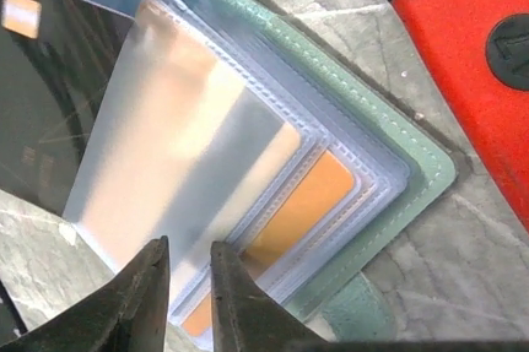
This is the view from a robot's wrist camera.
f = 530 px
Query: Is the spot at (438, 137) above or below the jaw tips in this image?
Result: above
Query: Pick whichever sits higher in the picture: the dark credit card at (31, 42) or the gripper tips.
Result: the dark credit card at (31, 42)
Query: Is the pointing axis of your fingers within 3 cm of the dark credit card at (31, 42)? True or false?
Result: false
